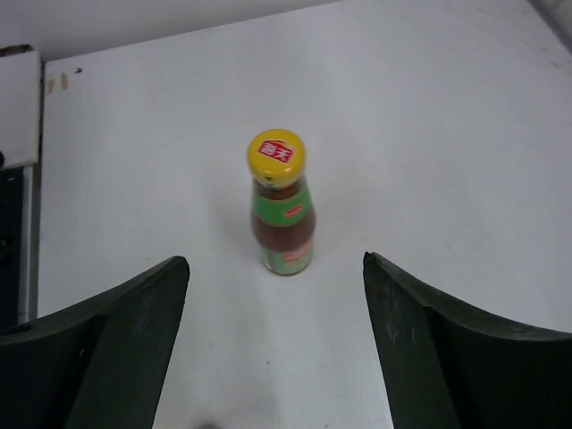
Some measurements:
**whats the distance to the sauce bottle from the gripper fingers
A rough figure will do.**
approx. 9 cm

